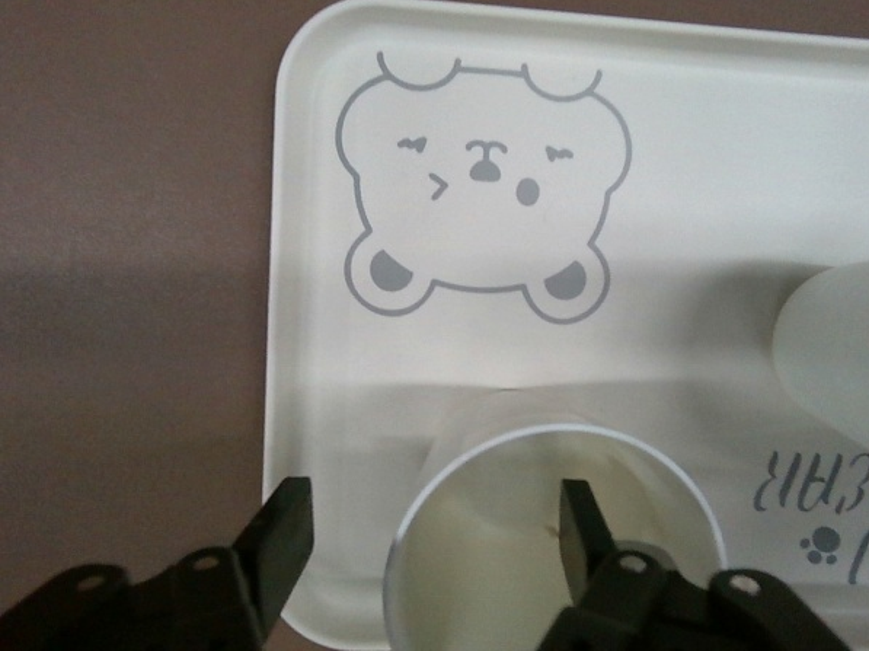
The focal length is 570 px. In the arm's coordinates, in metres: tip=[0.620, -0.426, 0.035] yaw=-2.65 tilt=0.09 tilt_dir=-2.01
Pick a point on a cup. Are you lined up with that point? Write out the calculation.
Cup: at (473, 571)
Going straight down, the gripper lands at: (434, 514)
Offset right in the image: about 0.012 m
Offset up in the image: about -0.019 m
Image right, in the arm's axes = (cos(yaw), sin(yaw)) = (cos(-2.65), sin(-2.65)) = (-0.882, -0.472)
Image up, in the arm's axes = (-sin(yaw), cos(yaw)) = (0.472, -0.882)
Move = offset right * image right + offset up * image up = 0.012 * (-0.882, -0.472) + (-0.019) * (0.472, -0.882) = (-0.020, 0.011) m
Target = tip + move = (0.620, -0.426) + (-0.020, 0.011) = (0.600, -0.415) m
Length of the move = sqrt((-0.020)^2 + 0.011^2) = 0.023 m
Lined up (within 0.02 m)? 0.023 >= 0.02, so no
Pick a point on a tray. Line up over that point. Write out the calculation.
Tray: at (574, 210)
Going straight down, the gripper lands at: (434, 514)
Offset right in the image: about 0.051 m
Offset up in the image: about 0.095 m
Image right, in the arm's axes = (cos(yaw), sin(yaw)) = (cos(-2.65), sin(-2.65)) = (-0.882, -0.472)
Image up, in the arm's axes = (-sin(yaw), cos(yaw)) = (0.472, -0.882)
Move = offset right * image right + offset up * image up = 0.051 * (-0.882, -0.472) + 0.095 * (0.472, -0.882) = (0.000, -0.108) m
Target = tip + move = (0.620, -0.426) + (0.000, -0.108) = (0.620, -0.534) m
Length of the move = sqrt(0.000^2 + (-0.108)^2) = 0.108 m
Already lined up (within 0.02 m)? 0.108 >= 0.02, so no
